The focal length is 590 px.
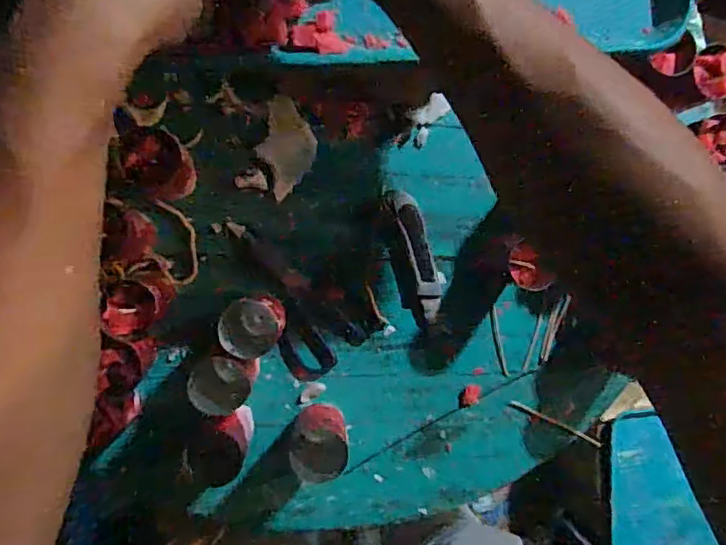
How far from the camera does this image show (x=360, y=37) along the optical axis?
1.330 feet

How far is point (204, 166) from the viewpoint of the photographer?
604 millimetres

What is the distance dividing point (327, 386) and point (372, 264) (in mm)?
138

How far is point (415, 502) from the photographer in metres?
0.64

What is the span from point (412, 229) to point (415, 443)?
236mm

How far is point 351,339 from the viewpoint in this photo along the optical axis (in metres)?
0.63

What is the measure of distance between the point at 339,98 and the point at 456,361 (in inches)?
12.09

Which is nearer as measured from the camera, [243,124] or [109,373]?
[109,373]

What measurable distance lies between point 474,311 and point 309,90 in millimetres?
291

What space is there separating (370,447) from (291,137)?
34.0 cm

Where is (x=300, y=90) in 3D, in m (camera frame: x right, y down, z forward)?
(-0.063, -0.185, 0.601)

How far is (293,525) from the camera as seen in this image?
621 mm

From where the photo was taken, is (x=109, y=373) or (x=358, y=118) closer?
(x=109, y=373)

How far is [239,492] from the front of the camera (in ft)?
2.02

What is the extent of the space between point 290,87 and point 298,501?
429 millimetres

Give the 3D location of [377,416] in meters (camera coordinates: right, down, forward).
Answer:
(0.016, 0.157, 0.638)

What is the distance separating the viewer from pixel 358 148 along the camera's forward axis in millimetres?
611

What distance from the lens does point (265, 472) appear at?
2.034 ft

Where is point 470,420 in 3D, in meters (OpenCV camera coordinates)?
(0.120, 0.166, 0.648)

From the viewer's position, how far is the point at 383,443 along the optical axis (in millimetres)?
637
